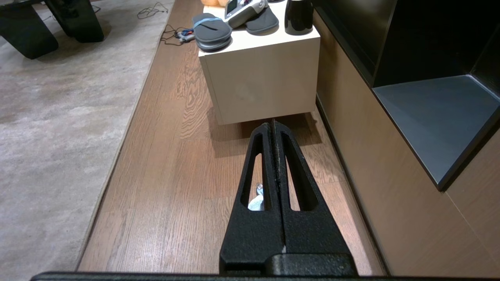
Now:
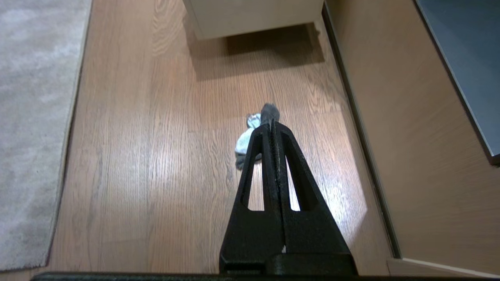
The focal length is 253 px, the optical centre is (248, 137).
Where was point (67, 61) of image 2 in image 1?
[112, 142]
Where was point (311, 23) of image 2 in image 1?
[309, 113]
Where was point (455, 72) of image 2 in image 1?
[405, 131]
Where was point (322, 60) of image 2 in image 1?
[320, 141]
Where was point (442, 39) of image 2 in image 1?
[394, 112]
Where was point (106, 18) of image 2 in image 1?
[147, 111]
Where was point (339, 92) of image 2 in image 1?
[336, 166]
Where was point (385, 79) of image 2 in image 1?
[366, 148]
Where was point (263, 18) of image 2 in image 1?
[270, 109]
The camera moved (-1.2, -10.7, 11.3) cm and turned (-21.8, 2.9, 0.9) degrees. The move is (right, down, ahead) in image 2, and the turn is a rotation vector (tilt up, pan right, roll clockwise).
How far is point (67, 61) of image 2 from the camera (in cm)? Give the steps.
Same point in image 1: (112, 142)
Lens distortion: small
With the camera's turn undone = (112, 142) rotated by (21.8, -2.9, -0.9) degrees = (84, 43)
Parallax in y = 43 - 61 = -18 px
Pixels from centre = 43 - 137 = -94 px
Depth = (focal length * move down - pixels from centre * move ahead) / parallax = (253 * (-10.7) - (-94) * 11.3) / (-18) = (-2707.1 - (-1062.2)) / (-18) = -1644.9 / (-18) = 91.4 cm
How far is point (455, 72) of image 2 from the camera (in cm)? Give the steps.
Same point in image 1: (405, 131)
Lens distortion: too large to triangulate
Depth ~ 35.2 cm
